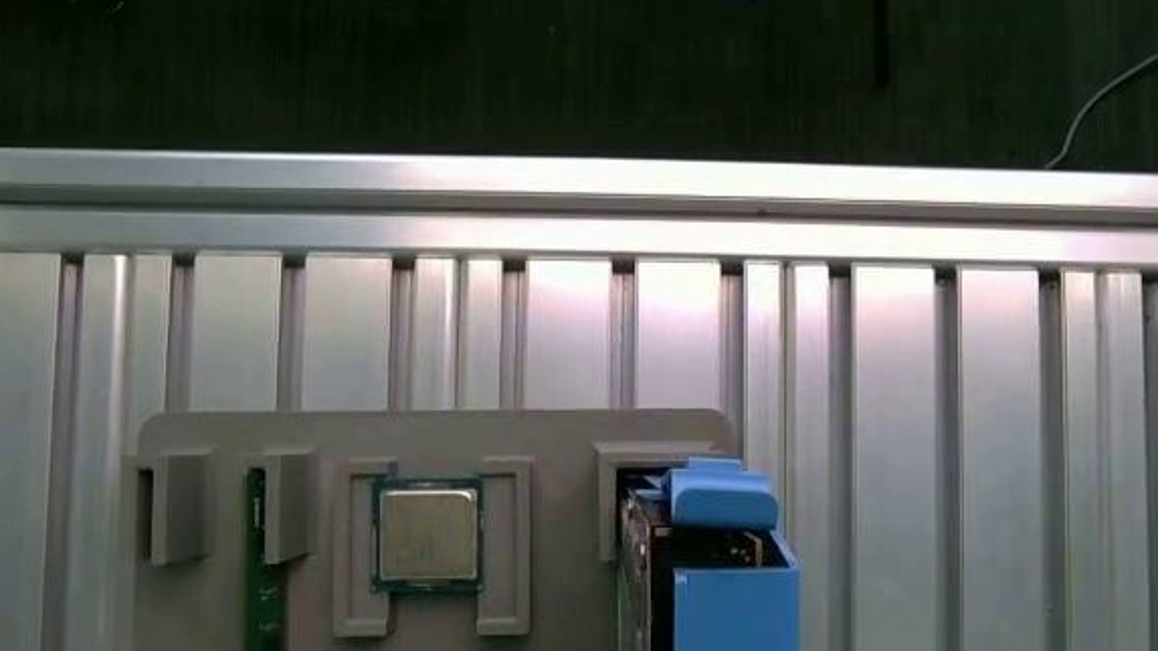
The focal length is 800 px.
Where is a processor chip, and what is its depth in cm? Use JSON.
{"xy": [427, 520], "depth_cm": 26.2}
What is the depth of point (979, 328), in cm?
29.4
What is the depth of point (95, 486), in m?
0.277
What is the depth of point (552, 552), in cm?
27.6
